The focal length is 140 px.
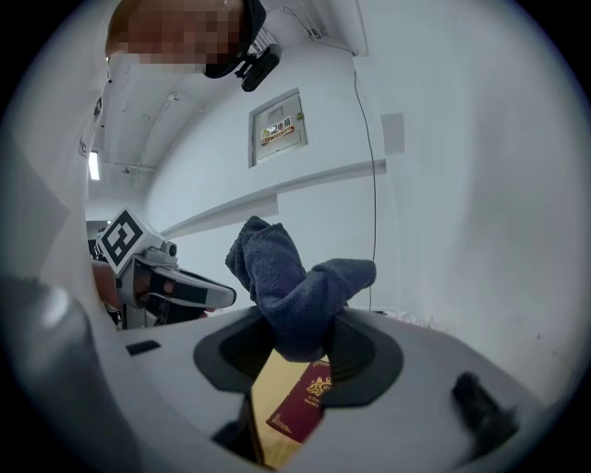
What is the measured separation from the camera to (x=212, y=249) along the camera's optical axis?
1406mm

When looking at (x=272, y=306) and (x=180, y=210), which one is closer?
(x=272, y=306)

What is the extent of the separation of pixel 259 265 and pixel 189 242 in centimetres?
214.3

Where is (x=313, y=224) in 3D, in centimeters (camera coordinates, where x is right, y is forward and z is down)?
(9.1, 80.5, -7.4)

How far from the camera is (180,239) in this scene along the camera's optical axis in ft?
5.924

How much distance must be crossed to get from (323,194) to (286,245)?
0.714 m

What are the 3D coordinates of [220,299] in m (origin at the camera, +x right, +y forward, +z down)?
(-0.096, 0.151, 0.078)

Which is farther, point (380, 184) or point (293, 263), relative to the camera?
point (380, 184)

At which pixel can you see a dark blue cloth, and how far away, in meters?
(290,276), 0.096 meters

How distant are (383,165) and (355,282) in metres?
0.767

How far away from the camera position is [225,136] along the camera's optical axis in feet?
3.521

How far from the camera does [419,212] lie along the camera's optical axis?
49.9 cm

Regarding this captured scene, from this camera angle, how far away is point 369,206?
2.179 ft

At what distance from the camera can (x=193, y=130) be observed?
1.410 meters

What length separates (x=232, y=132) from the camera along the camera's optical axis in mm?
1034

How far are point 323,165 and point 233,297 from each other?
2.404ft

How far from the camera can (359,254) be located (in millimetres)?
704

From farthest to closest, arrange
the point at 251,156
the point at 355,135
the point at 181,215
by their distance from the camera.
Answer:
the point at 181,215, the point at 251,156, the point at 355,135
